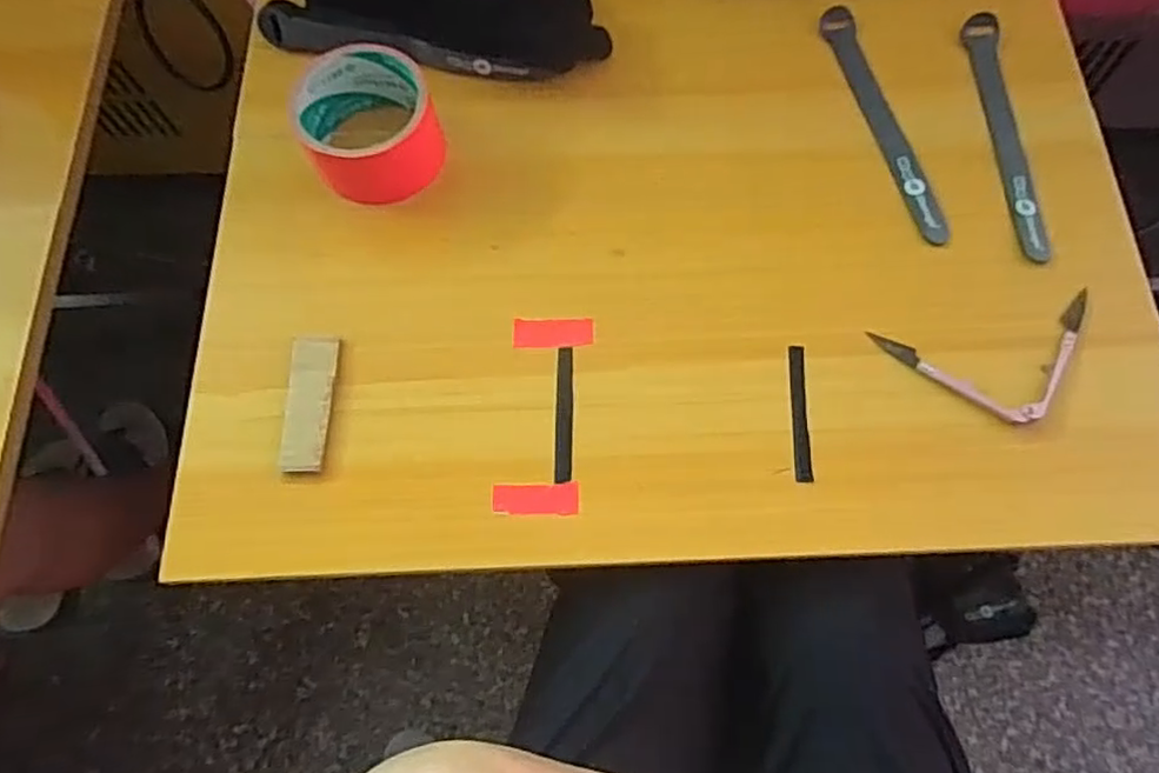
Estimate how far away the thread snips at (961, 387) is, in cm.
43.6
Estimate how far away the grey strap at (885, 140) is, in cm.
49.7
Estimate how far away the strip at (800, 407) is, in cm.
43.0
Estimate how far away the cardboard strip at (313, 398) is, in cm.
42.8
